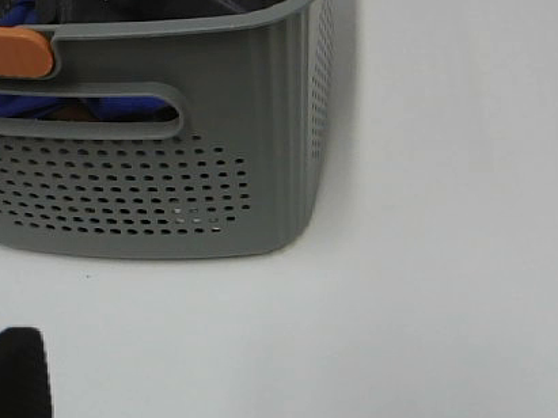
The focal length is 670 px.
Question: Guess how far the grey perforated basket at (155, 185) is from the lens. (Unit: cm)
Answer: About 38.7 centimetres from the camera.

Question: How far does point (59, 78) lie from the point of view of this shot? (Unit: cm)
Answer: Roughly 32.2 centimetres from the viewpoint.

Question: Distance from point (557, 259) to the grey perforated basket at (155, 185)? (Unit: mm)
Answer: 264 millimetres or so.

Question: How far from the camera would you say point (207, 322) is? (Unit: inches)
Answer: About 16.6 inches.

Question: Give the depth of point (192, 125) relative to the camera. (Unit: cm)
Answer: Around 34.8 centimetres.

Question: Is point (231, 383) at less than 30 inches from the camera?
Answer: Yes.

